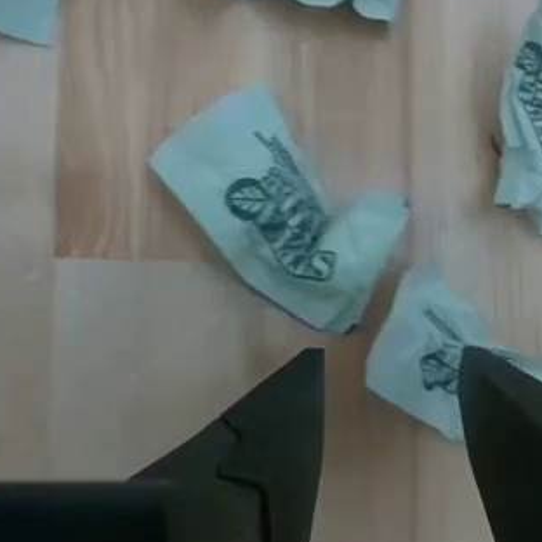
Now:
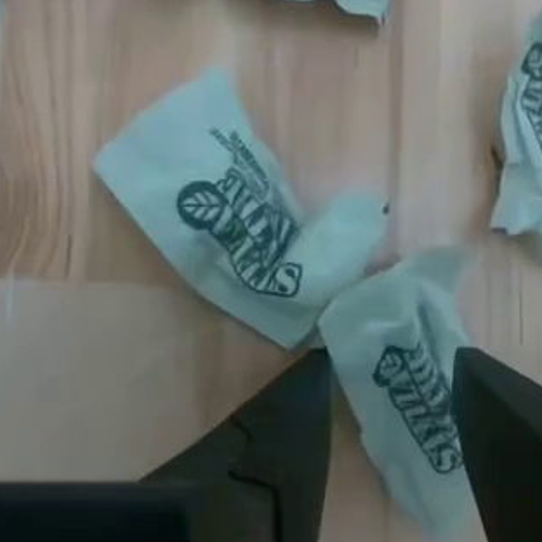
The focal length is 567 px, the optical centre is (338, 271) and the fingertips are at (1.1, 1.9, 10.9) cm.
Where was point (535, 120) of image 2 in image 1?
[529, 110]
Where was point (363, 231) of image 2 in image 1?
[388, 223]
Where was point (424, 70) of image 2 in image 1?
[431, 66]
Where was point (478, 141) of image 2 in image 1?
[480, 128]
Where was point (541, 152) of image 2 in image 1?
[535, 137]
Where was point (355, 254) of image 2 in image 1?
[380, 243]
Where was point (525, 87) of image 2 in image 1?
[520, 81]
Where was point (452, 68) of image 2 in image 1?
[455, 63]
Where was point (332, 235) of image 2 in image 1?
[361, 226]
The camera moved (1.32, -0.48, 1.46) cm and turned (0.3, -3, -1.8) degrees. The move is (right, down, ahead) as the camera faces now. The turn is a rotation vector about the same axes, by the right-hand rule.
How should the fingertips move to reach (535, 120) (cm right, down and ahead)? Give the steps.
Match in image 1: (529, 110)
Lens distortion: small
With the camera's turn undone = (529, 110) rotated by (-0.3, 3, 1.8) degrees = (567, 117)
Shift in x = 567 - 535 = 32 px
Pixels from centre = 567 - 338 = 229 px
Depth = (focal length * move right - pixels from centre * move ahead) / shift = (567 * 1.32 - 229 * 1.46) / 32 = (748.44 - 334.34) / 32 = 414.1 / 32 = 12.9 cm
Right of the camera = (x - centre x) * depth / focal length = (535 - 338) * 12.9 / 567 = 4.5 cm
Down from the camera = (y - centre y) * depth / focal length = (120 - 271) * 12.9 / 567 = -3.4 cm
From the fingertips = (right, down, depth) - fingertips = (4.5, -3.4, 12.9) - (1.1, 1.9, 10.9) = (3.4, -5.3, 2.0) cm
Is that point where the fingertips would close? no
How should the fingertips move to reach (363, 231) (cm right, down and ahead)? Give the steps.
Match in image 1: (388, 223)
Lens distortion: small
With the camera's turn undone = (388, 223) rotated by (-0.3, 3, 1.8) degrees = (420, 228)
Shift in x = 420 - 363 = 57 px
Pixels from centre = 420 - 338 = 82 px
Depth = (focal length * move right - pixels from centre * move ahead) / shift = (567 * 1.32 - 82 * 1.46) / 57 = (748.44 - 119.72) / 57 = 628.72 / 57 = 11.0 cm
Right of the camera = (x - centre x) * depth / focal length = (363 - 338) * 11.0 / 567 = 0.5 cm
Down from the camera = (y - centre y) * depth / focal length = (231 - 271) * 11.0 / 567 = -0.8 cm
From the fingertips = (right, down, depth) - fingertips = (0.5, -0.8, 11.0) - (1.1, 1.9, 10.9) = (-0.6, -2.7, 0.1) cm
Is that point where the fingertips would close? no
